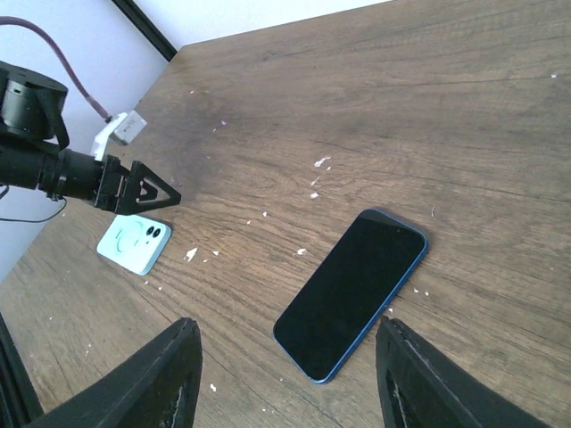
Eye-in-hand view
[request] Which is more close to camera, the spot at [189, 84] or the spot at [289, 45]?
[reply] The spot at [289, 45].
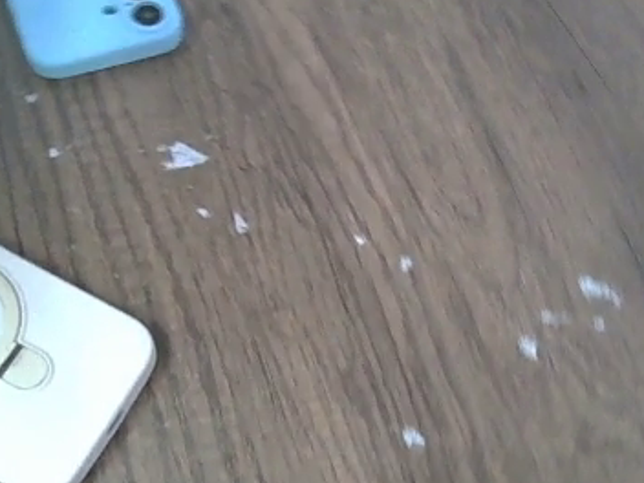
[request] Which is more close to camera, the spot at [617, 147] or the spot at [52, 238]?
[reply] The spot at [52, 238].
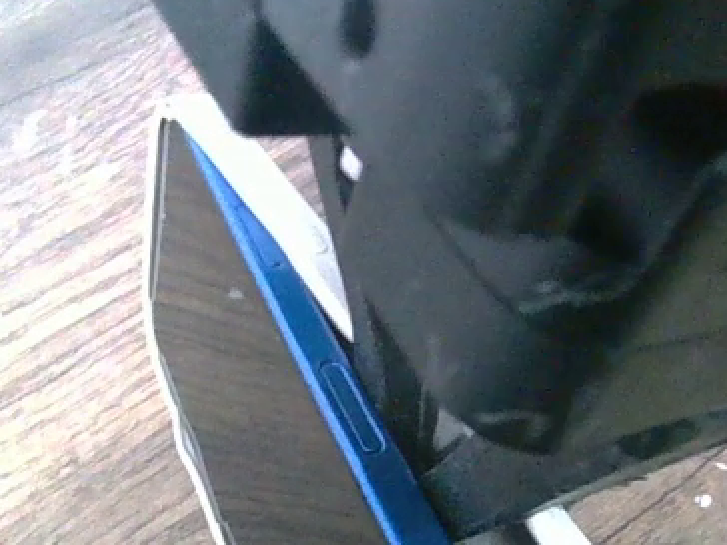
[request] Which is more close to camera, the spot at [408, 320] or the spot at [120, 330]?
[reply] The spot at [408, 320].
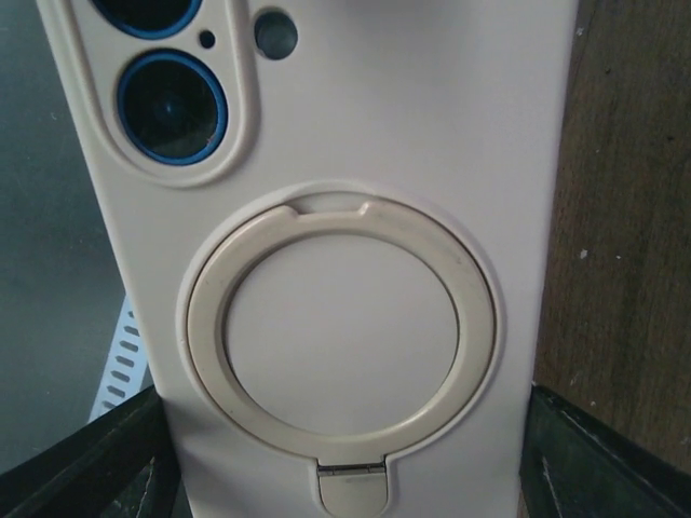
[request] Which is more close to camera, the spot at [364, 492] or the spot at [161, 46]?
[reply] The spot at [161, 46].
